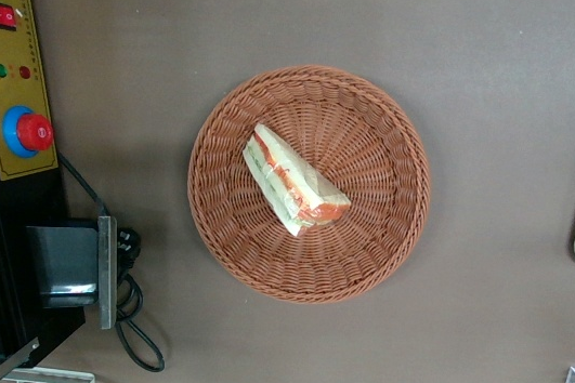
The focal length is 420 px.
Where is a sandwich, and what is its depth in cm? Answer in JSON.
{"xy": [295, 182], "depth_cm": 45.3}
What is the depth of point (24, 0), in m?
0.48
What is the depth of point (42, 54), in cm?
51.8
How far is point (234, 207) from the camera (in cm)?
55.8
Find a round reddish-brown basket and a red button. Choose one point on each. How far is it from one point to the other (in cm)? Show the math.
Round reddish-brown basket: at (314, 286), depth ≈ 56.4 cm
Red button: at (35, 132), depth ≈ 47.3 cm
Gap across the image ≈ 36.3 cm
Depth gap = 56.4 - 47.3 = 9.1 cm
Straight-line distance = sqrt(gap across the image^2 + depth gap^2) = sqrt(36.3^2 + 9.1^2) = 37.4 cm
